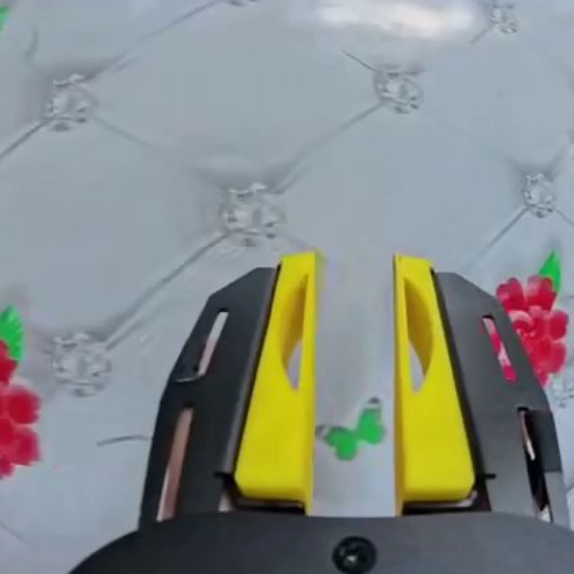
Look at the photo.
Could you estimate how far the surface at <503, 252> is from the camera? around 21 centimetres
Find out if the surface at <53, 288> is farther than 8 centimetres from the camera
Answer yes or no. yes
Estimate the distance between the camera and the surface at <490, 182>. around 21 centimetres
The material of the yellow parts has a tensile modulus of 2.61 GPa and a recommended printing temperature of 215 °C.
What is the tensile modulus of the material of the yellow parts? The tensile modulus of the material is 2.61 GPa.
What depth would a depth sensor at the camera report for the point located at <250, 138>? around 19 centimetres
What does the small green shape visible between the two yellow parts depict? A butterfly
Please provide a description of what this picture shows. A black gripper with two yellow fingers is held above a pale grey surface decorated with a tufted diamond pattern, crystal-like studs, red flowers and a green butterfly.
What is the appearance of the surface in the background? It is a pale grey surface with a tufted diamond pattern and floral decoration.
